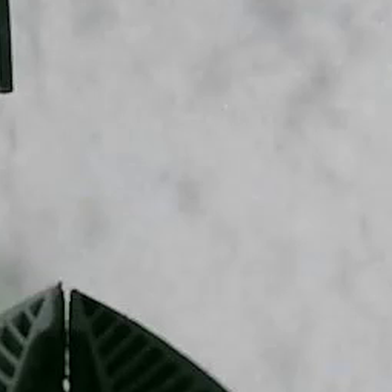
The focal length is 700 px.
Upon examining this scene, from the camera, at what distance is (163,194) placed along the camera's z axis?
137mm

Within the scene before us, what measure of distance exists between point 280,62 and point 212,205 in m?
0.032

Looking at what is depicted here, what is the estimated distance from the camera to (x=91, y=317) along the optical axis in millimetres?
113

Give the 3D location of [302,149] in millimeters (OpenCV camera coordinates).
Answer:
(20, -9, 141)

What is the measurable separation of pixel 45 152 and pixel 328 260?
5.9 cm

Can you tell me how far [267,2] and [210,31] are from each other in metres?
0.013

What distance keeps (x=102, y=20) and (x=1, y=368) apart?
0.239 ft

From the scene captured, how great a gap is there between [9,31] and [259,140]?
5.3 cm

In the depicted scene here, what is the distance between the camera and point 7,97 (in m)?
0.136

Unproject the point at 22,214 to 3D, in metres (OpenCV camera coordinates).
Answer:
(-0.034, 0.004, 0.134)

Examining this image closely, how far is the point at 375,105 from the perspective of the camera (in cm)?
14.3

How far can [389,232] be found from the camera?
142mm

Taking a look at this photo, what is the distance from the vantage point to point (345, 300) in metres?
0.141

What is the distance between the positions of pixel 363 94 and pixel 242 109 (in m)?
0.024

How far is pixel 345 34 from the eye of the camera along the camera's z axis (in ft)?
0.471

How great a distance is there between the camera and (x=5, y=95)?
13.6 cm

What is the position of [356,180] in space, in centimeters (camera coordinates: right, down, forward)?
(3.1, -0.3, 14.2)

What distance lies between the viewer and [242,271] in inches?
5.47
